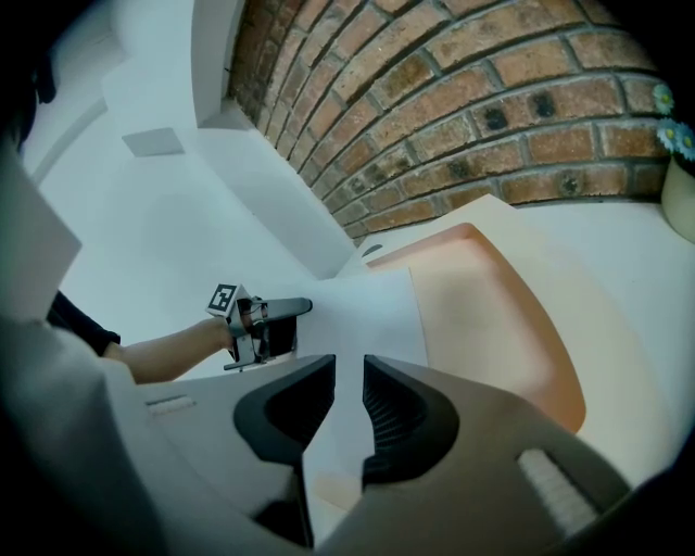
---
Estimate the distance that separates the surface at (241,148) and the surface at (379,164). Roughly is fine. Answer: about 448 mm
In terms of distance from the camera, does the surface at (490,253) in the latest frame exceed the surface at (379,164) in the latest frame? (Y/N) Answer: N
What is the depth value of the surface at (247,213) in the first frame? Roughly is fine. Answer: about 434 mm
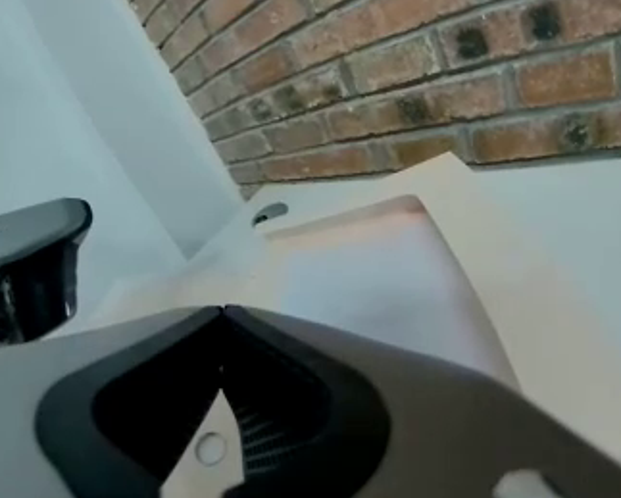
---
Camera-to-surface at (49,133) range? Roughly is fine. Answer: about 387 mm
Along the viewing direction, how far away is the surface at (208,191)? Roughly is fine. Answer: about 606 mm
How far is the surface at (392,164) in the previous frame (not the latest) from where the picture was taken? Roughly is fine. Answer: about 291 mm
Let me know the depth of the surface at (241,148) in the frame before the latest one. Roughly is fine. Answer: about 387 mm
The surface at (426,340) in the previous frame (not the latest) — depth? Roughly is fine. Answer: about 178 mm
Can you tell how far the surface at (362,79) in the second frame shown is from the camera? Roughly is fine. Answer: about 328 mm
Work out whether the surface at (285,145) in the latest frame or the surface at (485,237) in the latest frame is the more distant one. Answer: the surface at (285,145) in the latest frame
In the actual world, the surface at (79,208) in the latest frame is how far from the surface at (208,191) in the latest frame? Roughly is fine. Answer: about 447 mm
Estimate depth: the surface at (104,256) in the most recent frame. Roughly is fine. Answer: about 488 mm
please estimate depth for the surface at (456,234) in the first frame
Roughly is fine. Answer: about 222 mm
